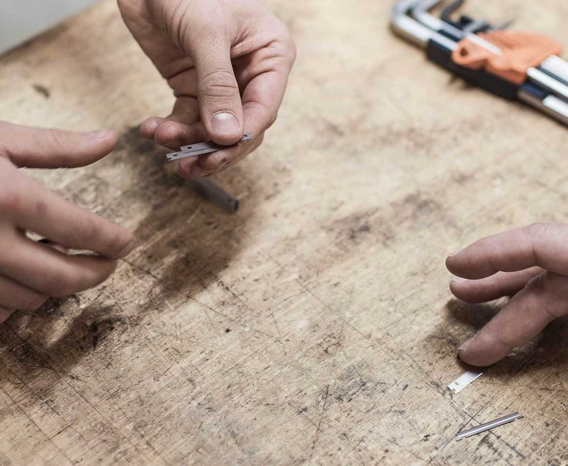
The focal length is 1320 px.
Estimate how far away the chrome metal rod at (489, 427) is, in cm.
63.7
